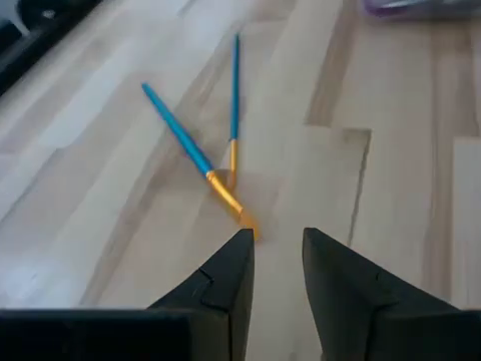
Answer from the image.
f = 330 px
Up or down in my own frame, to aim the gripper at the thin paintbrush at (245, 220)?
down
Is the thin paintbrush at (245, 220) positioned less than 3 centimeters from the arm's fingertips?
nope
